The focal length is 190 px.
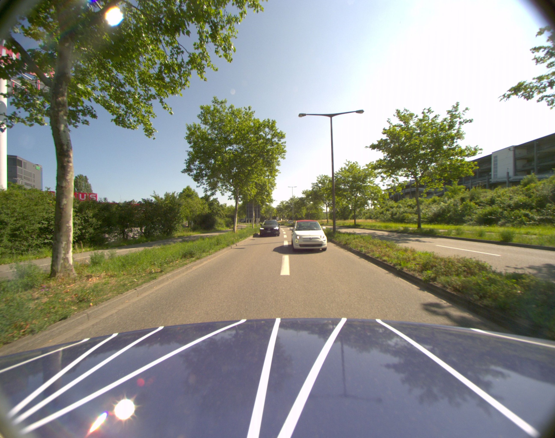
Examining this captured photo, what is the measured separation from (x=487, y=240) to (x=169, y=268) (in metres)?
15.9

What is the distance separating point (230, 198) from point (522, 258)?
107ft

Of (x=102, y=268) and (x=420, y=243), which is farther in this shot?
(x=420, y=243)

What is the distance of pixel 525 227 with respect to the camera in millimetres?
18297

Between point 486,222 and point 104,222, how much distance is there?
1485 inches

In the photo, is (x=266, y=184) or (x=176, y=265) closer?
(x=176, y=265)

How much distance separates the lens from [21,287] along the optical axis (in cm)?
481

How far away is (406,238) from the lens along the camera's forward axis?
1456 centimetres

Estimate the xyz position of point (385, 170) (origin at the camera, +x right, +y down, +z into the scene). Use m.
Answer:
(12.43, -5.88, 22.76)

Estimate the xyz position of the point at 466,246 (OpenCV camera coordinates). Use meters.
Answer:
(9.95, 1.34, 10.29)

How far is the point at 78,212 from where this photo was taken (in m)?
12.1

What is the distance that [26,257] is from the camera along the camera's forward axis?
29.4 ft

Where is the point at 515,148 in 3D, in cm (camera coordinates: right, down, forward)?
(6774, -2075, 5566)

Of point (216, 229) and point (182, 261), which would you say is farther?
point (216, 229)

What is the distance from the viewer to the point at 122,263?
22.8ft

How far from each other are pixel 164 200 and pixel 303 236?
65.4ft

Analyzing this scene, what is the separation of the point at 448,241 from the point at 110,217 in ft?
73.0

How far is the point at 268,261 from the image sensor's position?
7939mm

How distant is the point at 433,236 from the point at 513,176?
61.6 m

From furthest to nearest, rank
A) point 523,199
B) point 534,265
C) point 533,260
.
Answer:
point 523,199, point 533,260, point 534,265

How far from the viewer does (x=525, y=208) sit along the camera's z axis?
21.7 metres

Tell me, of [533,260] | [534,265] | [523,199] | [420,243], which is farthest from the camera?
[523,199]

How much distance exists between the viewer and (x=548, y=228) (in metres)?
16.5
